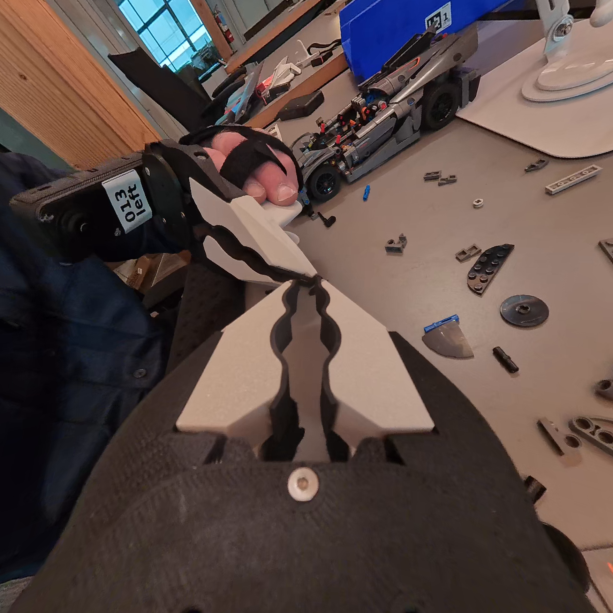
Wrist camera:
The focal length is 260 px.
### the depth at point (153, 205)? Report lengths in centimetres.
Estimated at 21.4 centimetres.

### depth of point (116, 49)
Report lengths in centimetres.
366.3 centimetres, roughly.

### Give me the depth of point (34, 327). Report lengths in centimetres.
Its depth is about 26.6 centimetres.

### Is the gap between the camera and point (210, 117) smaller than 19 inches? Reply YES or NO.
NO

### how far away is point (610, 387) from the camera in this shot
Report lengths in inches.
About 4.9 inches.

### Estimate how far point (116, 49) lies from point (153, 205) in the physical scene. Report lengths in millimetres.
approx 5597 millimetres

